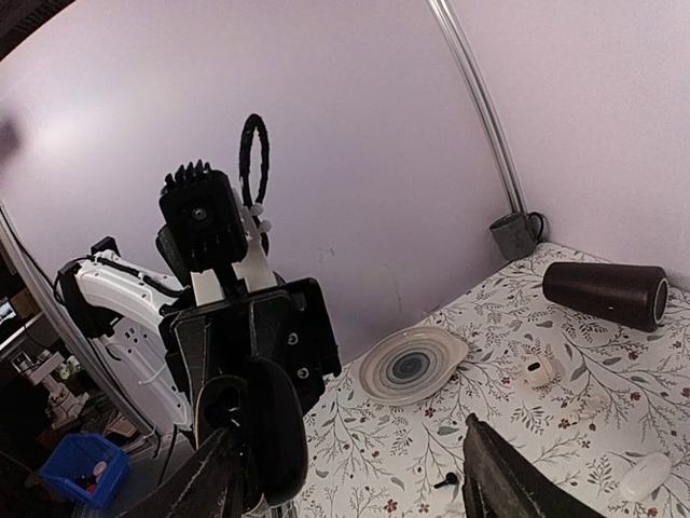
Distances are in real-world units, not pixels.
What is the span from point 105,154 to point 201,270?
585 mm

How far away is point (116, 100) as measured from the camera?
556 millimetres

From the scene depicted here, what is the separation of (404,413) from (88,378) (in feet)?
4.032

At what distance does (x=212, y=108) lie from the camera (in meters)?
0.610

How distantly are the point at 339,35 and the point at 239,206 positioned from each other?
1.969 ft

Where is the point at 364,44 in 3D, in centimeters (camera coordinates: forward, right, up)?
(64.6, 3.7, 42.0)

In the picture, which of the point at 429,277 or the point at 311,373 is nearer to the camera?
the point at 311,373

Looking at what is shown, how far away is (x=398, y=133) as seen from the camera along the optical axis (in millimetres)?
711

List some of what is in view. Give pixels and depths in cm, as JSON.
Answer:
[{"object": "lid", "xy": [275, 432], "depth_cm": 10.3}, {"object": "dark cylinder", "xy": [604, 291], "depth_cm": 45.5}, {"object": "mug", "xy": [518, 232], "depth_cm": 75.4}]

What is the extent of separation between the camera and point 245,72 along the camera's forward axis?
60.8cm

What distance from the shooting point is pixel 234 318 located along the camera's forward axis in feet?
0.624

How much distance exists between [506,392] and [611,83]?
0.493 meters

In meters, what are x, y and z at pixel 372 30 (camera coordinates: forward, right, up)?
(0.641, 0.052, 0.453)

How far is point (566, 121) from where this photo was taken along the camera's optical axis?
54.4 cm

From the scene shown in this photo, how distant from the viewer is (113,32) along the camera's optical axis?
0.514 meters

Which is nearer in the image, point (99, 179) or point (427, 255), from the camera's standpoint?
point (99, 179)

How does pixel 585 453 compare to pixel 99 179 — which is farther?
pixel 99 179

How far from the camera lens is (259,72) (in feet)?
2.016
